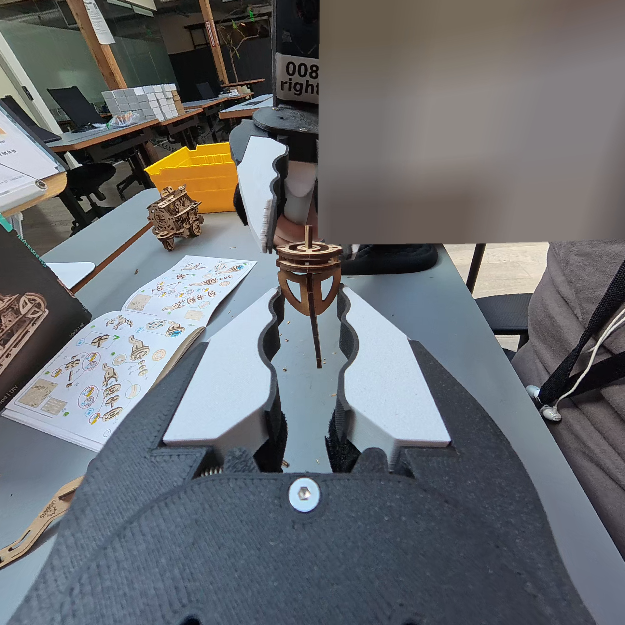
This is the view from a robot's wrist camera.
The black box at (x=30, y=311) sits 28.6cm from the camera.
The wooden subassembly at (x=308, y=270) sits 12.4cm from the camera.
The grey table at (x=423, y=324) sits 30.1cm from the camera.
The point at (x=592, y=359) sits 20.3cm from the camera.
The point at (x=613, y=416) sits 21.0cm from the camera.
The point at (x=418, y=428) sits 6.5cm from the camera.
